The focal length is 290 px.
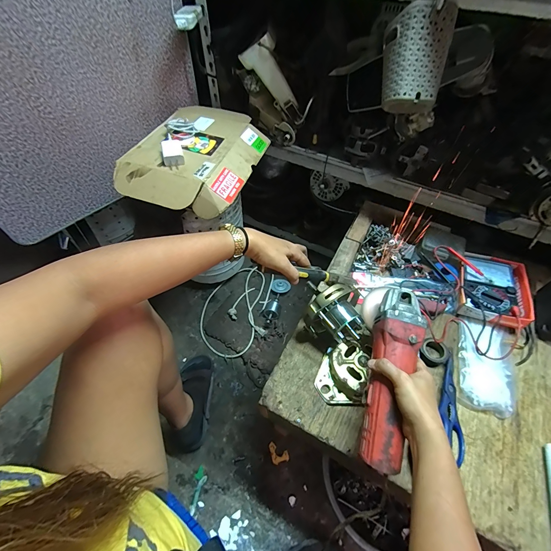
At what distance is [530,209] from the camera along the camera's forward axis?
0.66 metres

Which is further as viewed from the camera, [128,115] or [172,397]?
[128,115]

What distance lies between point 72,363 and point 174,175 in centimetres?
38.8

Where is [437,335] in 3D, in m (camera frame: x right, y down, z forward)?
(0.333, 0.124, 0.593)

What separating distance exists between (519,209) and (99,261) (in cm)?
84.7

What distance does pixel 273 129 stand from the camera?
0.81 m

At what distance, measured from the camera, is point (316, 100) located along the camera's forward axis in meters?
0.75

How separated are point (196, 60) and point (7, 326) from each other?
79.0 centimetres

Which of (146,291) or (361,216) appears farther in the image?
(361,216)

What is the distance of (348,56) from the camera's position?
0.77 metres

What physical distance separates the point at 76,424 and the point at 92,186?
588 millimetres

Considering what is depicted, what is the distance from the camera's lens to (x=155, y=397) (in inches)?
17.96

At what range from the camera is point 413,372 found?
410mm

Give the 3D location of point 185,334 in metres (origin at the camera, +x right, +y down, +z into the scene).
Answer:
(-0.296, 0.192, 0.941)

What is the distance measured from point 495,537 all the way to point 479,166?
2.397 ft

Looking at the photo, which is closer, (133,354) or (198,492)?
(133,354)

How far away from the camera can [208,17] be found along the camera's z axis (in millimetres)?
692

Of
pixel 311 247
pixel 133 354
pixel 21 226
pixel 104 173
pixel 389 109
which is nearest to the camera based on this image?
pixel 133 354

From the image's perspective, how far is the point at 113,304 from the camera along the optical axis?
1.099 ft

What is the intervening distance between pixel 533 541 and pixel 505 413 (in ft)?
0.55

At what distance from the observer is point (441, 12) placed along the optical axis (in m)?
0.48

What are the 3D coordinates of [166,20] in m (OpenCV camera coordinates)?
(-0.247, -0.576, 0.651)

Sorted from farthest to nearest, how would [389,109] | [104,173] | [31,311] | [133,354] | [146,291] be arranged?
1. [104,173]
2. [389,109]
3. [133,354]
4. [146,291]
5. [31,311]
